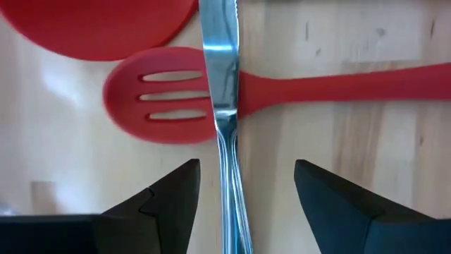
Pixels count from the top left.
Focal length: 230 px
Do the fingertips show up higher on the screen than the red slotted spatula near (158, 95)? no
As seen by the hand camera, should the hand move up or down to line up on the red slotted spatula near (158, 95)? up
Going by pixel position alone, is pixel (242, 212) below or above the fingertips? below
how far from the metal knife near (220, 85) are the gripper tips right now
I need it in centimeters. 4.5 cm
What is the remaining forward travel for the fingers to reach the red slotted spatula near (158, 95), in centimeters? 4.4 cm
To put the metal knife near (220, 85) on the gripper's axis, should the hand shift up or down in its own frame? up
